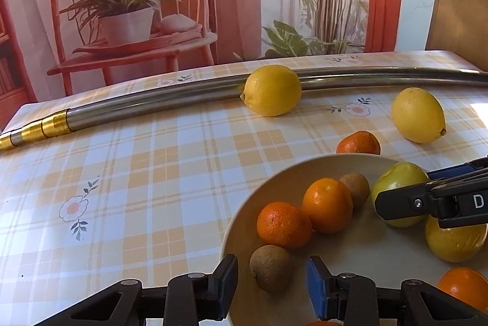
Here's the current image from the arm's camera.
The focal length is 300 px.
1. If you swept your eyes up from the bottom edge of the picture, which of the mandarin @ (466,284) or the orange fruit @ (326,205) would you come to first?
The mandarin.
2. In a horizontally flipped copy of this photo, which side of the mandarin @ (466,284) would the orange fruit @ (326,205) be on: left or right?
Right.
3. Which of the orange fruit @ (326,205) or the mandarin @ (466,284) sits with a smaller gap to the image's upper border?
The orange fruit.
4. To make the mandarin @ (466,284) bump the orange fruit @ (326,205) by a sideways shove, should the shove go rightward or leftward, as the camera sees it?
Leftward.
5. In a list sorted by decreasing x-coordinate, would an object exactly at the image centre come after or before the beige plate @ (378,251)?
After.
